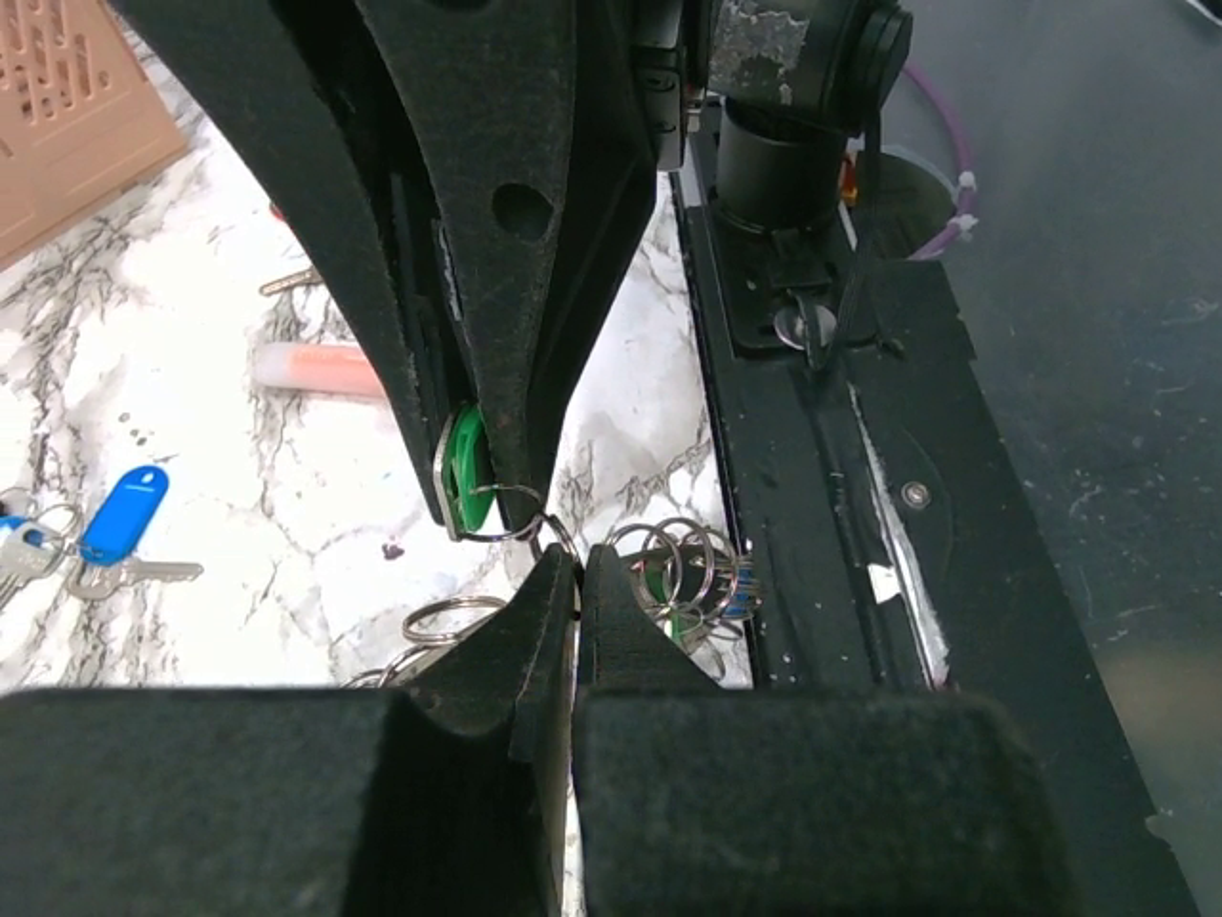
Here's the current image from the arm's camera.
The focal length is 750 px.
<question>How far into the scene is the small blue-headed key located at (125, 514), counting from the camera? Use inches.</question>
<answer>12.5</answer>
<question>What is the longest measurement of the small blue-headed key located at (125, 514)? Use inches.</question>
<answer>1.9</answer>
